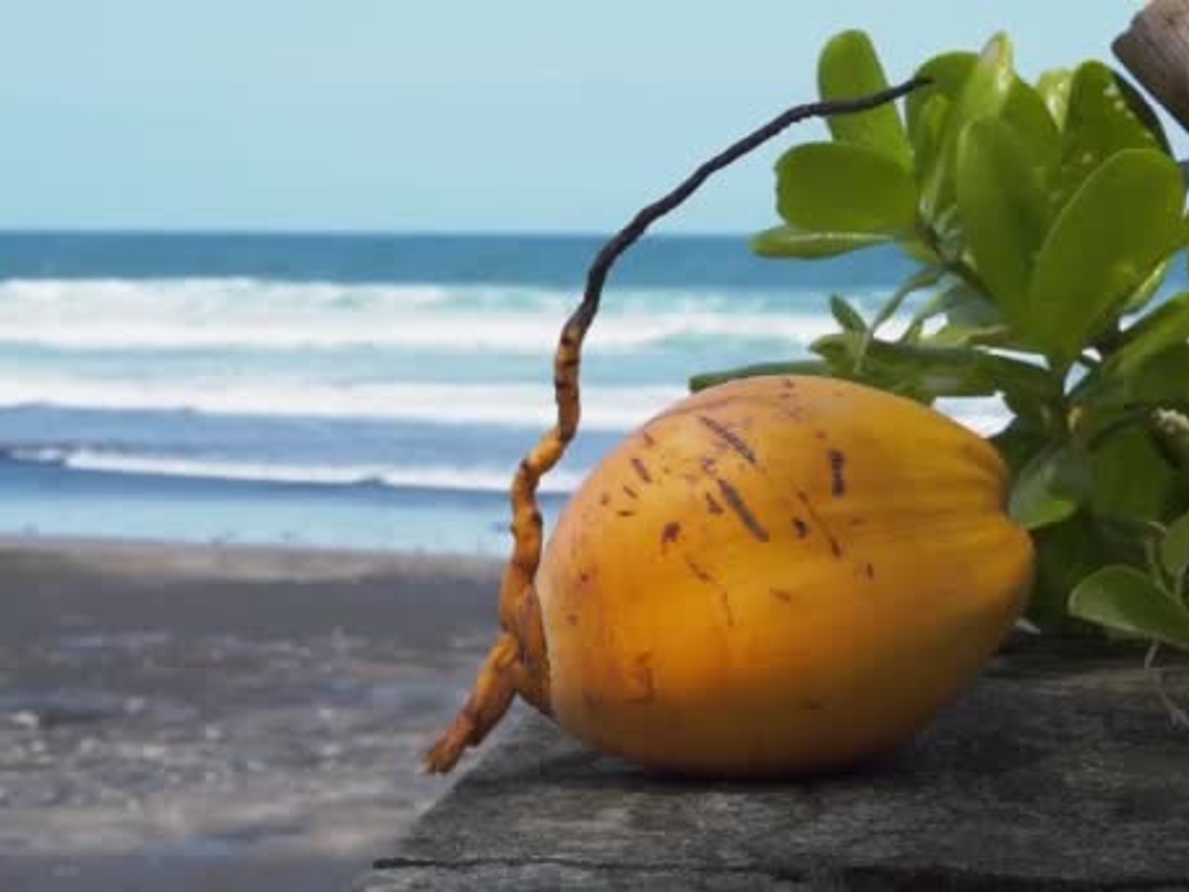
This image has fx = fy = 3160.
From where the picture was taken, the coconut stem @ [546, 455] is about 4.6 feet away.
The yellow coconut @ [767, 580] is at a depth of 4.5 feet.
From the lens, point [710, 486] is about 4.6 feet away.
